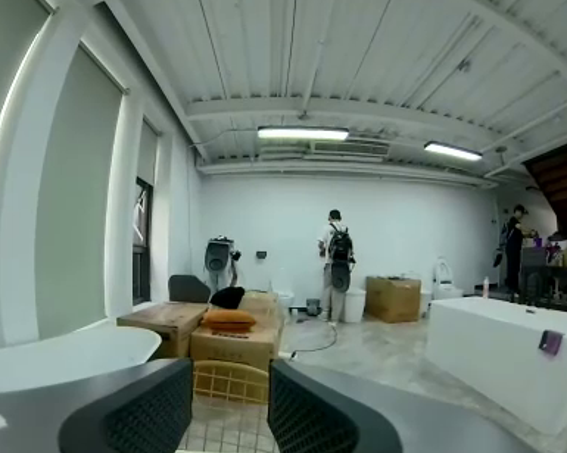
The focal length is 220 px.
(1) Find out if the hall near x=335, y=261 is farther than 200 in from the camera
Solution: nope
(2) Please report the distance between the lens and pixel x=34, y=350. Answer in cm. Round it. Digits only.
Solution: 45
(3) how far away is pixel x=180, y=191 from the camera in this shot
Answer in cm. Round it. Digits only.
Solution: 272
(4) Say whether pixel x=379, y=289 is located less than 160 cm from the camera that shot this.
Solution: nope
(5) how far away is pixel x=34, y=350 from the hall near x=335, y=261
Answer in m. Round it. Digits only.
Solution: 3.24
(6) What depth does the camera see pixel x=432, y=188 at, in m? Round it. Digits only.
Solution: 4.20
